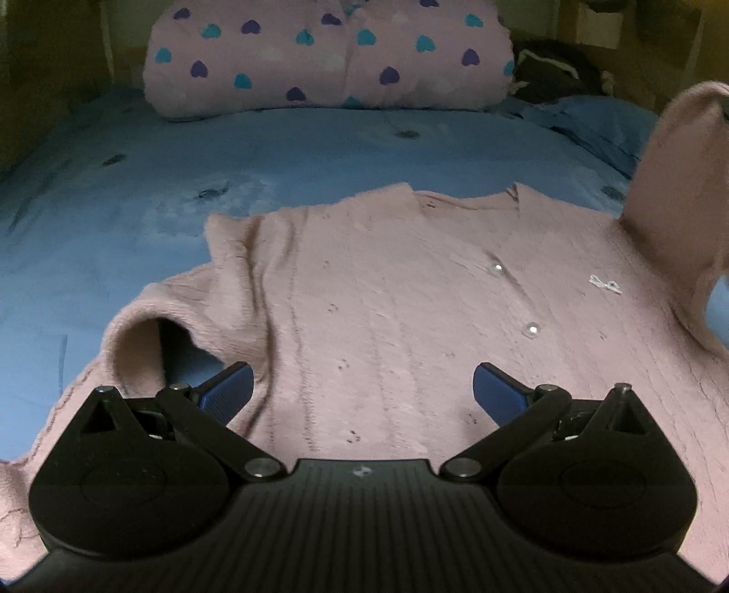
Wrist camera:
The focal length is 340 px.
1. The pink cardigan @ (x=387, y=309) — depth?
24.9 cm
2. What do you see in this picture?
I see my black gripper in front of a pink buttoned garment laid on blue bedding, with a heart-patterned pillow or bundle behind it.
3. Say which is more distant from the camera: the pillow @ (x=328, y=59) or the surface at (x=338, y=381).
the pillow @ (x=328, y=59)
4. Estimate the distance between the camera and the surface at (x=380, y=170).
42.6 cm
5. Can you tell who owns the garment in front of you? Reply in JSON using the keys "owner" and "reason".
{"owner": null, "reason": "I can't tell who owns it from the picture"}
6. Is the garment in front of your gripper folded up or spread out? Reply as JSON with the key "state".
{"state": "spread out"}
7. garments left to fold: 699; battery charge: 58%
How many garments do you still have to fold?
I still have 699 garments to fold.
